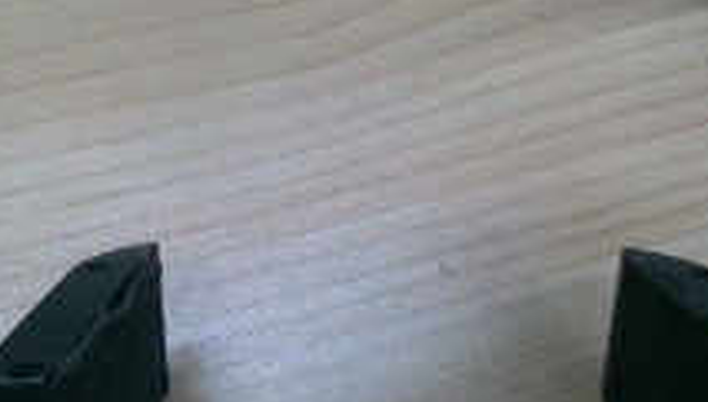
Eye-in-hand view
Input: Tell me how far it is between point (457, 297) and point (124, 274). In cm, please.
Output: Around 5.6 cm
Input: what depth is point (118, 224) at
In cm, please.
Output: Around 12.0 cm
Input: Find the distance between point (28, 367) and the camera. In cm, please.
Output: Around 6.3 cm
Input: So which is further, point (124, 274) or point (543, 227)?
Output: Point (543, 227)
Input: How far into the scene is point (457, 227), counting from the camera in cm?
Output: Around 12.3 cm
